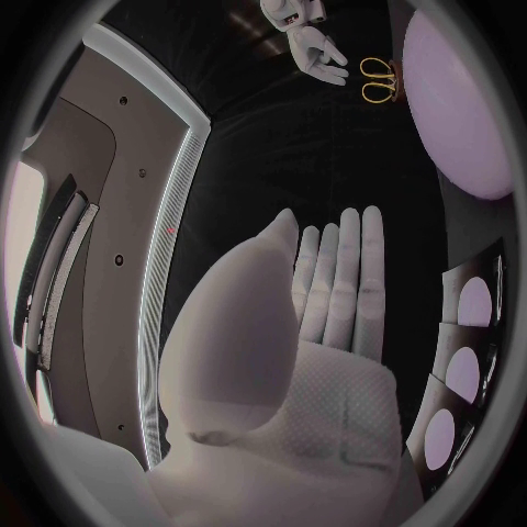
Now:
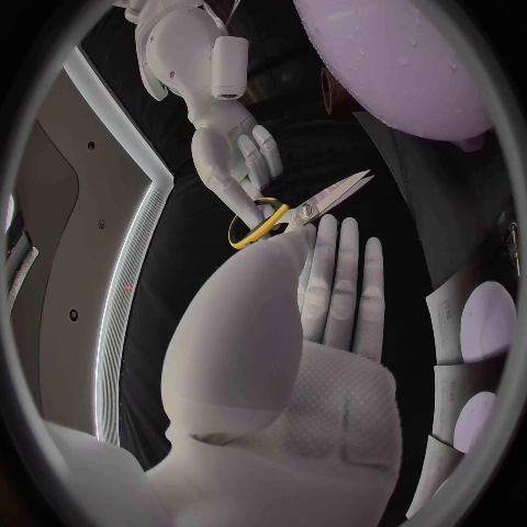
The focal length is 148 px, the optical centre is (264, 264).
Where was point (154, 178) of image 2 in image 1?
[191, 123]
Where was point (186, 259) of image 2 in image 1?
[230, 202]
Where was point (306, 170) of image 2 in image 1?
[353, 130]
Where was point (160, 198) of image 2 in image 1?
[198, 143]
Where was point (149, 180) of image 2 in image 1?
[187, 126]
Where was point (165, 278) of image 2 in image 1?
[209, 219]
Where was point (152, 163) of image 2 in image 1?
[188, 109]
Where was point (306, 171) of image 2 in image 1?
[353, 131]
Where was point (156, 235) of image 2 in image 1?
[195, 179]
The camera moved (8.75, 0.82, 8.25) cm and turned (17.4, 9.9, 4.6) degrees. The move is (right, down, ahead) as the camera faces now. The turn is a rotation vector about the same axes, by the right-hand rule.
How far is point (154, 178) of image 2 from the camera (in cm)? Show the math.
Same point in image 1: (191, 123)
Lens distortion: too large to triangulate
Depth ≈ 105.8 cm
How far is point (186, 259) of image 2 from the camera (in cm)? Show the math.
Same point in image 1: (230, 202)
Lens distortion: too large to triangulate
Depth ≈ 83.4 cm
